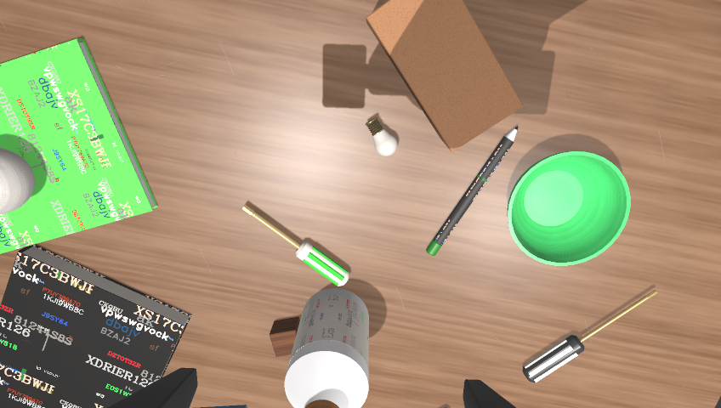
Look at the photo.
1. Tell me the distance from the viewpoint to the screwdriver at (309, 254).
Around 43.5 cm.
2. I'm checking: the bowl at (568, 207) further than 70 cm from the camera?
nope
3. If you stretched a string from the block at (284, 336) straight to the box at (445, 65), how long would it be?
The distance is about 28.7 cm.
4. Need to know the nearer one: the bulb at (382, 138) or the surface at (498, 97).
Pretty sure it's the surface at (498, 97).
